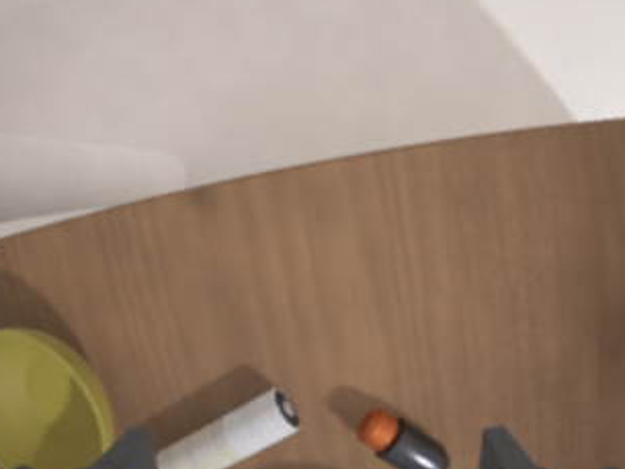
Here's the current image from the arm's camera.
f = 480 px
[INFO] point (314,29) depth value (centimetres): 87.3
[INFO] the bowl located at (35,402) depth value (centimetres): 21.4
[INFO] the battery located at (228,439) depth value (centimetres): 19.1
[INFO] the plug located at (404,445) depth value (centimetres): 18.7
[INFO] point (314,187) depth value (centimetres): 19.7
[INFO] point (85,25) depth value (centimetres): 89.7
